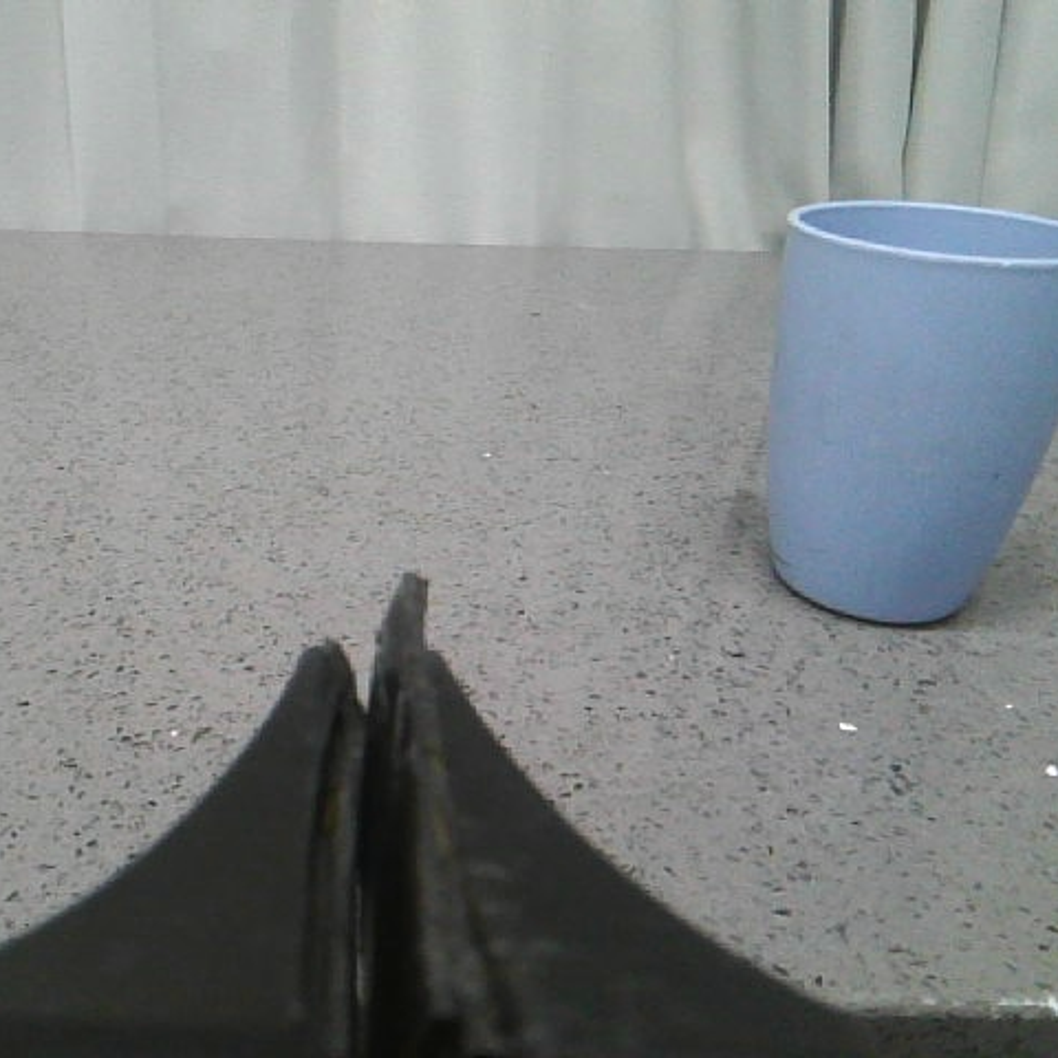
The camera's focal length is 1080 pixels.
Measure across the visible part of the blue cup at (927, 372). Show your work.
Actual size ≈ 12.2 cm
Edge pixels: (909, 623), (940, 204)
Size in the image = √((940 − 909)² + (623 − 204)²) = 420 px
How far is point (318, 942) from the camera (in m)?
0.069
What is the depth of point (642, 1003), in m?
0.060
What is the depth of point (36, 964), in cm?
6.0
